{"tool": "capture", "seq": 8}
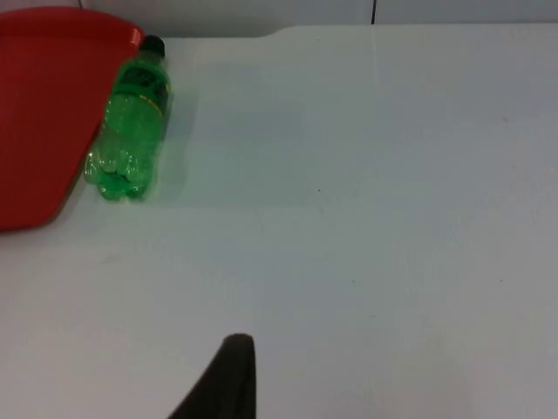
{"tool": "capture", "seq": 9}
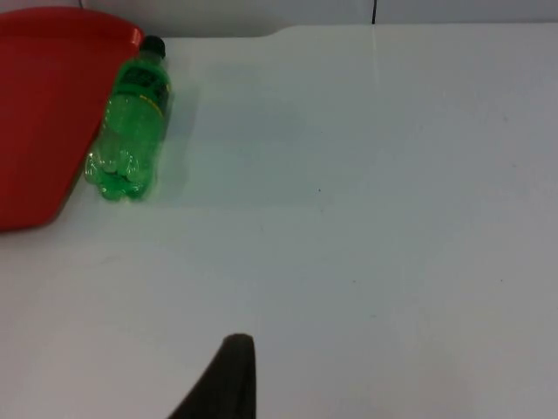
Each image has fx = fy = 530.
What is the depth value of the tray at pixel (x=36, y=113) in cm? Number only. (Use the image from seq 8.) 62.7
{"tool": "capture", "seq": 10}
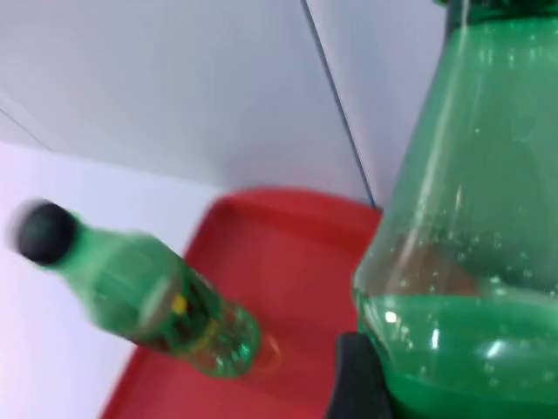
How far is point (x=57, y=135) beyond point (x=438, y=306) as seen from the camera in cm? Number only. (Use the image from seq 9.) 15.5
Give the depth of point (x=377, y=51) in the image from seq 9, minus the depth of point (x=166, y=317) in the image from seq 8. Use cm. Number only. 24.6
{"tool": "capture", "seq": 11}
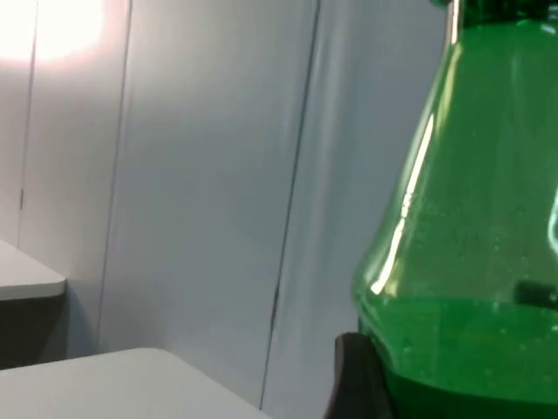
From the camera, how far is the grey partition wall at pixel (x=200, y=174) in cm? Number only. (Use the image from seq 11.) 69.1
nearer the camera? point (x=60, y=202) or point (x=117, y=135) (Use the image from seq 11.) point (x=117, y=135)
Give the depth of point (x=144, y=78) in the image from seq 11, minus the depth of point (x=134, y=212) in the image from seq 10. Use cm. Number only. 19.1
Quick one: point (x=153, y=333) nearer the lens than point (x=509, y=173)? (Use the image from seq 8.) Yes
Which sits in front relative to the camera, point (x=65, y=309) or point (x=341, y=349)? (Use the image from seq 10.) point (x=341, y=349)
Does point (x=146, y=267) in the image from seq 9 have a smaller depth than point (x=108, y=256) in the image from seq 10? No
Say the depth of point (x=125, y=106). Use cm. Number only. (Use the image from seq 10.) 44.6
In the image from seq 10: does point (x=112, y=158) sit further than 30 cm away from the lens Yes
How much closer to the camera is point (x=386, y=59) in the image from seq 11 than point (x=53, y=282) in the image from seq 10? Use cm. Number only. 10.2
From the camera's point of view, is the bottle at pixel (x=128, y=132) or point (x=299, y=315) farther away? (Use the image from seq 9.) bottle at pixel (x=128, y=132)
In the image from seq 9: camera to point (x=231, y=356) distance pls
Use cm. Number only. 10.3
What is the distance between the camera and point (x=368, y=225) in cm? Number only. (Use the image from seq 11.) 50.3
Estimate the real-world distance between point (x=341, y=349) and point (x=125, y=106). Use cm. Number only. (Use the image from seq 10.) 38.7
